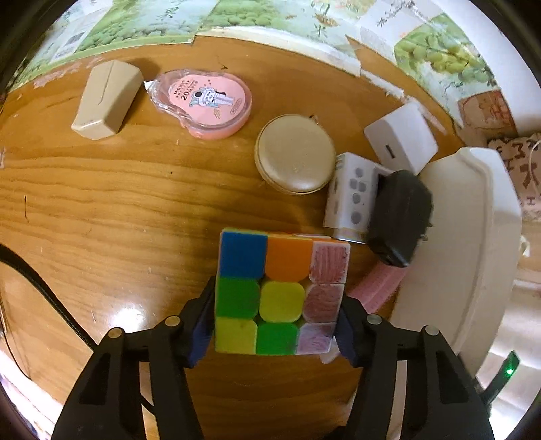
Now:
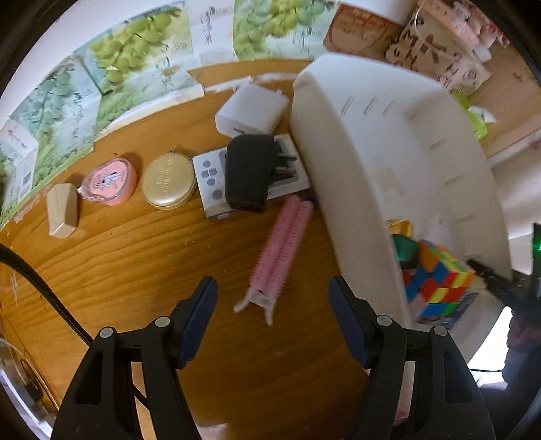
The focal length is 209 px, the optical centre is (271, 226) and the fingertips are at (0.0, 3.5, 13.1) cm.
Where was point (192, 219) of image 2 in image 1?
[295, 217]
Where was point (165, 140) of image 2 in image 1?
[302, 95]
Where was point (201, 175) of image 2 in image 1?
[348, 182]
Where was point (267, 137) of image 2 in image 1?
[429, 195]
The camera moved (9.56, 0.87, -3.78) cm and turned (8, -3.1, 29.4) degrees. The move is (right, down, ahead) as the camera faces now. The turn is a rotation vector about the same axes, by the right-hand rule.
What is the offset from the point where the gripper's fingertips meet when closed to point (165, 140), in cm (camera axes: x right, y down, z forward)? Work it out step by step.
Match in image 1: (302, 95)
Lens distortion: too large to triangulate
Estimated depth ≈ 18.7 cm
Right of the camera ≈ -11.1 cm
Down from the camera ≈ -9.1 cm
From the fingertips = (right, down, depth) − fingertips = (-11.1, -9.1, 18.7) − (0.0, 3.5, 13.1) = (-11.1, -12.6, 5.6) cm
If I closed now, would that point be between the fingertips? no
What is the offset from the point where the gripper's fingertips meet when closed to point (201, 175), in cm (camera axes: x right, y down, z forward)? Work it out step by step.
Match in image 1: (348, 182)
Lens distortion: small
Corrected for the turn = (348, 182) rotated by (-8, 3.1, -29.4) degrees = (334, 176)
Shift in x = 334 − 201 = 133 px
Pixels from centre = 334 − 271 = 63 px
Depth = (focal length × move right − pixels from centre × move ahead) / shift = (209 × 9.56 − 63 × (-3.78)) / 133 = (1998.04 − (-238.14)) / 133 = 2236.18 / 133 = 16.8 cm
Right of the camera ≈ -6.0 cm
Down from the camera ≈ -4.3 cm
From the fingertips = (right, down, depth) − fingertips = (-6.0, -4.3, 16.8) − (0.0, 3.5, 13.1) = (-6.0, -7.8, 3.7) cm
If I closed now, would that point be between the fingertips? no
